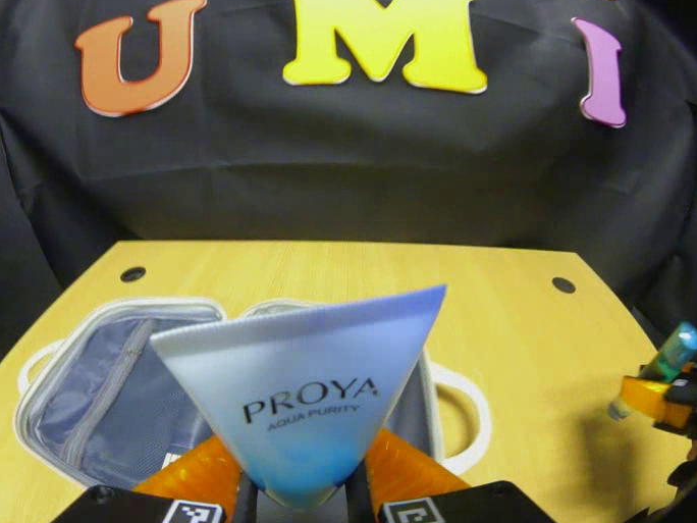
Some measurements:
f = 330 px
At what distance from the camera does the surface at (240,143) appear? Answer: Close to 49.2 cm.
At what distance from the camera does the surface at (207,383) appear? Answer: Close to 6.4 cm.
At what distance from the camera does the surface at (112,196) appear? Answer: Close to 51.0 cm.
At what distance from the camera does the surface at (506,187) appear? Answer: Close to 54.1 cm.
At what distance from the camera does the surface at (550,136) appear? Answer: Close to 47.5 cm.
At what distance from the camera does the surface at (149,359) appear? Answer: Close to 28.1 cm.
